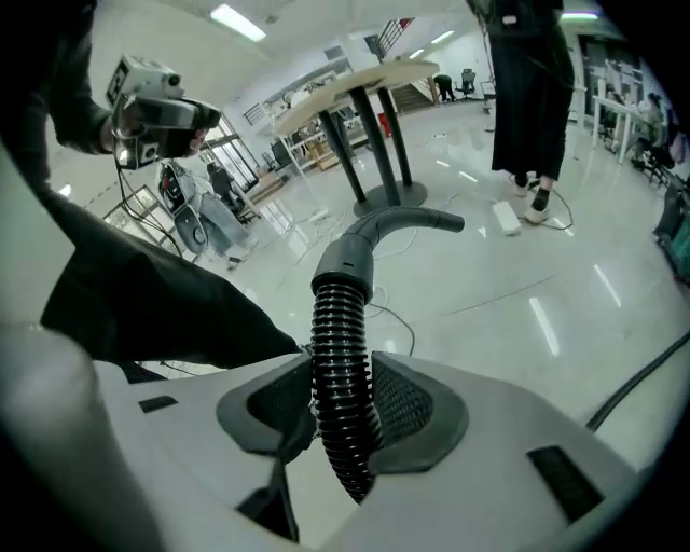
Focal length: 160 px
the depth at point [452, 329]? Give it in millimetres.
~504 millimetres

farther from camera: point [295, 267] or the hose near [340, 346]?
Point [295, 267]

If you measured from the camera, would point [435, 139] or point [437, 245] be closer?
Point [437, 245]

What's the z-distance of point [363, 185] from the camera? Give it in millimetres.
~1531 millimetres

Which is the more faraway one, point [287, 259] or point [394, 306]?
Point [287, 259]

